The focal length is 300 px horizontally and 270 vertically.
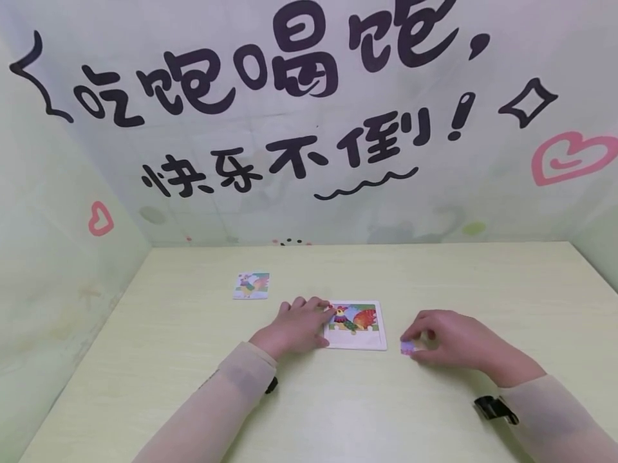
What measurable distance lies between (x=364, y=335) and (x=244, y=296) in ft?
0.851

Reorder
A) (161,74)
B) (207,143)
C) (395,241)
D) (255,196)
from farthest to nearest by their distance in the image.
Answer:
(395,241)
(255,196)
(207,143)
(161,74)

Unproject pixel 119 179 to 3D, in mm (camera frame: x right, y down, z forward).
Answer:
(-407, -124, 599)

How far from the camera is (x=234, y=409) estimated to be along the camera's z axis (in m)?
0.393

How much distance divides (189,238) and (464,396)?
0.651 metres

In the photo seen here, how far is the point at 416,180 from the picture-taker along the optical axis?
600mm

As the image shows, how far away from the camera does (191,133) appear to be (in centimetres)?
51.2

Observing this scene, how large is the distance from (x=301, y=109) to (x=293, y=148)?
78 millimetres

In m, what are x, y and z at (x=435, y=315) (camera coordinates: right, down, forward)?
(0.193, 0.145, 0.492)

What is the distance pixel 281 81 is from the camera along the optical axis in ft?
1.468

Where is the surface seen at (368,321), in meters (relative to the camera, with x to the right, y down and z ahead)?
(0.108, 0.186, 0.576)

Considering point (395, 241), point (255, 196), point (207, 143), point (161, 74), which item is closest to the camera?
point (161, 74)

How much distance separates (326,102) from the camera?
472 mm

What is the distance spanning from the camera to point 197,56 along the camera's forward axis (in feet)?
1.359

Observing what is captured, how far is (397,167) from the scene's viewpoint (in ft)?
1.895

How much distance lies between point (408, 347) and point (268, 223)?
15.31 inches

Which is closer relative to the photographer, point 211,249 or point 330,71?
point 330,71

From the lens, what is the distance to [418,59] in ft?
1.427

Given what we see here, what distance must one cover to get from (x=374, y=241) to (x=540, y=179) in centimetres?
32.4

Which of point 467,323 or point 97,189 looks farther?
point 97,189

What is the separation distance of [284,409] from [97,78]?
0.648 meters

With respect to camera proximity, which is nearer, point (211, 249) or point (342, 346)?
point (342, 346)

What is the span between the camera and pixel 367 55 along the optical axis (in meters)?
0.422
